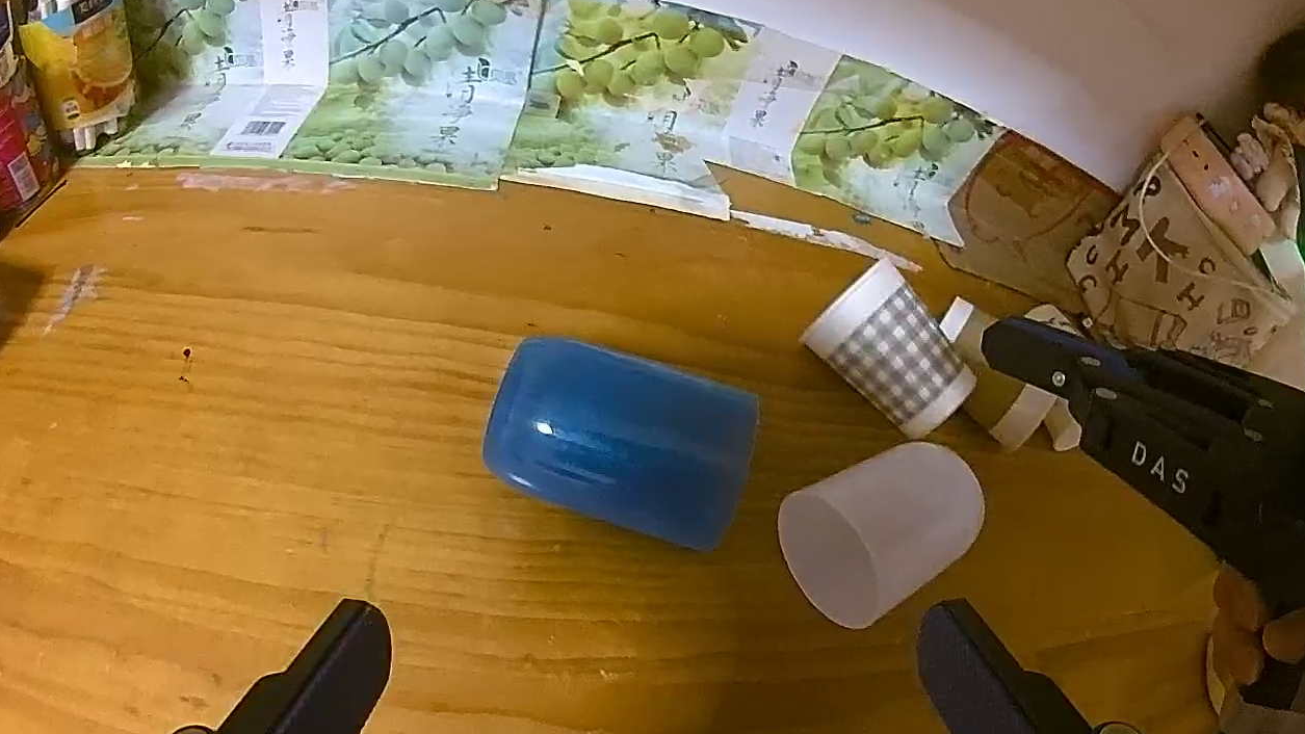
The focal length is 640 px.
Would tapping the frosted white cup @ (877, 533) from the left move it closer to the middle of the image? No
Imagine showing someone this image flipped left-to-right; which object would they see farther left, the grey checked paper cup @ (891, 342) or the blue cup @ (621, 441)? The grey checked paper cup
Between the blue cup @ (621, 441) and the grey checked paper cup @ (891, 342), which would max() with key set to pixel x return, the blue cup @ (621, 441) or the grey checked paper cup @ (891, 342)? The grey checked paper cup
